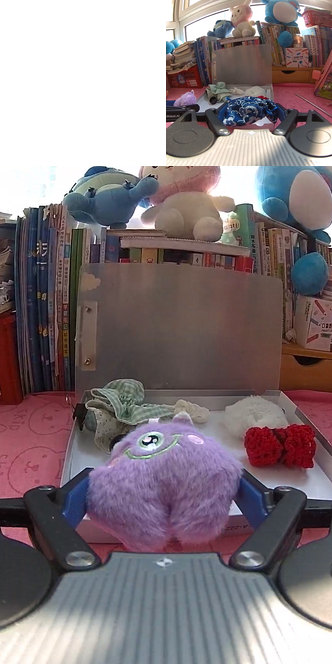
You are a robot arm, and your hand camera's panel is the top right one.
Prompt: The metal rod near 318,107 or the blue embroidered pouch near 249,111, farther from camera? Answer in a sentence.
Response: It's the metal rod.

Prompt: What's the camera's distance to pixel 312,98? Tell me briefly.
Response: About 332 mm from the camera.

Prompt: Compare the depth of pixel 211,56 and pixel 269,72; which is closer to the camera? Answer in a sentence.
Response: That's pixel 269,72.

Prompt: How far does the camera sit from pixel 242,15? Answer in a sentence.
Response: The camera is 439 mm from pixel 242,15.

Prompt: Could you estimate how far pixel 200,93 is from the camera? Answer in a sentence.
Response: That's 479 mm.

